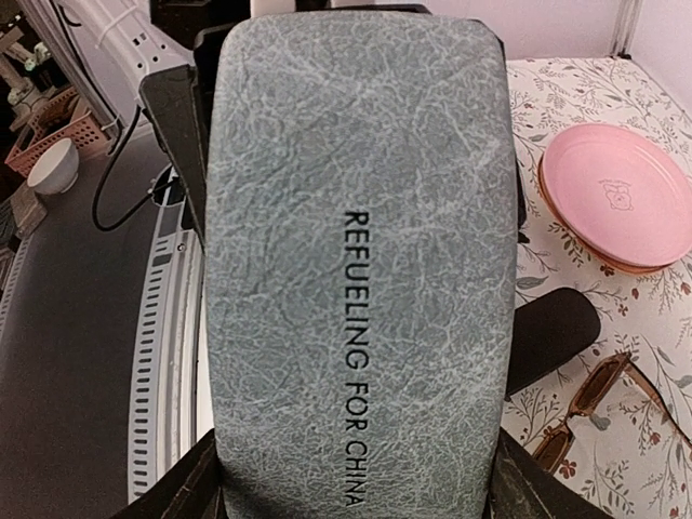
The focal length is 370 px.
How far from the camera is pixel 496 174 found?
0.07 m

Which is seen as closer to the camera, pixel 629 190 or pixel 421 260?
pixel 421 260

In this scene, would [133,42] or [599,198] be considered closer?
[133,42]

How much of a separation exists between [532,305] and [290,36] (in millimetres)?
284

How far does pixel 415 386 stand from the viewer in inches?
2.73

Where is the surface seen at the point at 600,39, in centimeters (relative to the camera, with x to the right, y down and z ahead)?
(50.8, -43.8, 53.0)

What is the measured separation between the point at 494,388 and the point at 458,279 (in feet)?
0.08

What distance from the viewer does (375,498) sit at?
0.229 ft

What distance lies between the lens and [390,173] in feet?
0.23

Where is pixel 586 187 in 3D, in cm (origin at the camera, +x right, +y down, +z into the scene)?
(26.4, -7.7, 34.5)

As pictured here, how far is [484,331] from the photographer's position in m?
0.07

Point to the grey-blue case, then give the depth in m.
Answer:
(357, 216), 0.069 m

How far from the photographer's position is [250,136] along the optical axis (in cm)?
7.0

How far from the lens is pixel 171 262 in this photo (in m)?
0.41

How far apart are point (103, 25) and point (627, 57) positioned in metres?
0.85

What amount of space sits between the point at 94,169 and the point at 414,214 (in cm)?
71.2

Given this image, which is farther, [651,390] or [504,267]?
[651,390]

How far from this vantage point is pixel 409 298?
0.226 feet
